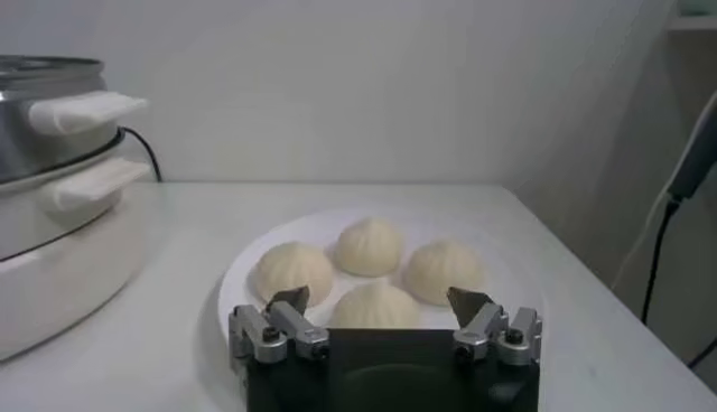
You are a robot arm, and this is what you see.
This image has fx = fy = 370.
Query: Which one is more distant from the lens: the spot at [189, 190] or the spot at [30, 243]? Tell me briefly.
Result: The spot at [189, 190], I'd say.
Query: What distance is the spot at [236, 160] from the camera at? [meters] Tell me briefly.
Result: About 0.646 m from the camera.
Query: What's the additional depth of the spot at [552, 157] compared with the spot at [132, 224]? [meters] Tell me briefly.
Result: by 0.254 m
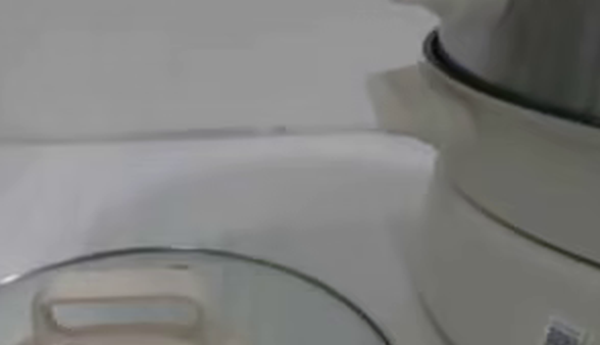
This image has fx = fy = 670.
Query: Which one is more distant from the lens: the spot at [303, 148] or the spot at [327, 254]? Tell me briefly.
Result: The spot at [303, 148], I'd say.
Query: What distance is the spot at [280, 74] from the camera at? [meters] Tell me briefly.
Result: About 0.659 m from the camera.
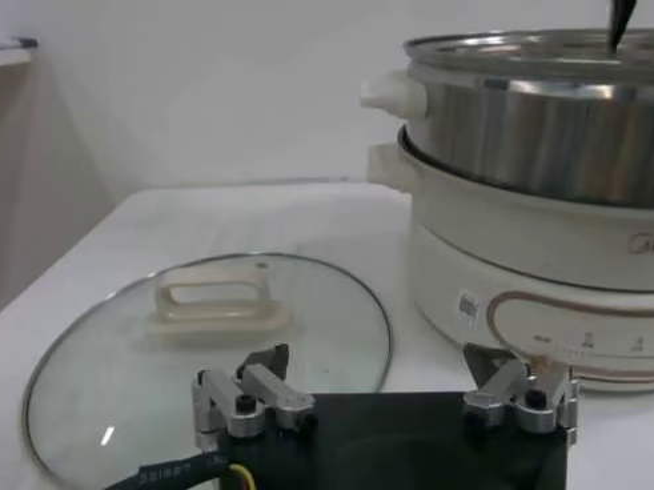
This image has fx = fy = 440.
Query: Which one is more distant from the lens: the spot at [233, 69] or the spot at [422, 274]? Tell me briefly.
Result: The spot at [233, 69], I'd say.
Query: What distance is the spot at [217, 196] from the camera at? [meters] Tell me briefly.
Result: About 0.675 m from the camera.
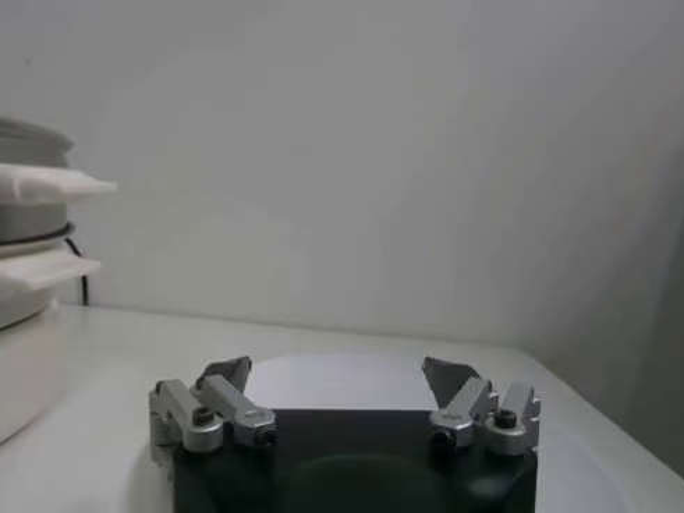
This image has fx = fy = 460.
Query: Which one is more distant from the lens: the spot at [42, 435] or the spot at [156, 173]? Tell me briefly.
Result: The spot at [156, 173], I'd say.
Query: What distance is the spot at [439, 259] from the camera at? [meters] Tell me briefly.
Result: About 0.667 m from the camera.
